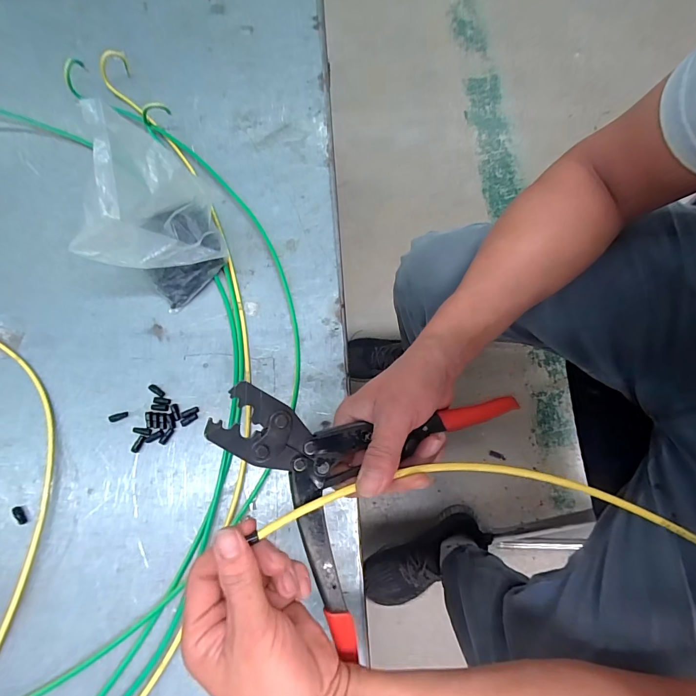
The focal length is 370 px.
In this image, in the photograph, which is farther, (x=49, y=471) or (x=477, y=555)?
(x=477, y=555)

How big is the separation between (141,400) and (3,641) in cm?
28.1

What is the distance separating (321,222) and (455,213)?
0.667 meters

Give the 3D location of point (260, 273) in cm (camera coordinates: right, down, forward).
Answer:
(-12.4, -10.6, 52.1)

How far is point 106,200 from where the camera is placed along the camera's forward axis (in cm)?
35.9

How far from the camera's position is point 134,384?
0.472 metres

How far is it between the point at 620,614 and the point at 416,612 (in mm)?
550

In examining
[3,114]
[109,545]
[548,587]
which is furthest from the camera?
[3,114]

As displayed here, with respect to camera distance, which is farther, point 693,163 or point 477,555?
point 477,555

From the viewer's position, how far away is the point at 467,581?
0.527 meters

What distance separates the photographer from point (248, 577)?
23.9 cm

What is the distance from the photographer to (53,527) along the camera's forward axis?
427mm

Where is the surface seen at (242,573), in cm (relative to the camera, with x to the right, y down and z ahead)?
(-6.9, 14.7, 23.9)

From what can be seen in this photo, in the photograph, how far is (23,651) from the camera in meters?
0.389

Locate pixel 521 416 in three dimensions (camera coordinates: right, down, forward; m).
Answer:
(0.421, 0.166, 0.894)

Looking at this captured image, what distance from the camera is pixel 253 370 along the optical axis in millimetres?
479

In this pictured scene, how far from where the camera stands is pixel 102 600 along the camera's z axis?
40.4 cm

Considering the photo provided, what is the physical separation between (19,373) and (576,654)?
0.678 m

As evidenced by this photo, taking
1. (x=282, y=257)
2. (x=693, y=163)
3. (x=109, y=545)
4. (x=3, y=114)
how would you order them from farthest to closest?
(x=3, y=114)
(x=282, y=257)
(x=109, y=545)
(x=693, y=163)

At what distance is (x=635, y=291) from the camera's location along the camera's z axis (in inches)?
15.69

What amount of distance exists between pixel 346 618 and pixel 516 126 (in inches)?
53.58

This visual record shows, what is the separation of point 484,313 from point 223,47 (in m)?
0.711

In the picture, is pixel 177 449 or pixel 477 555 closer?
pixel 177 449
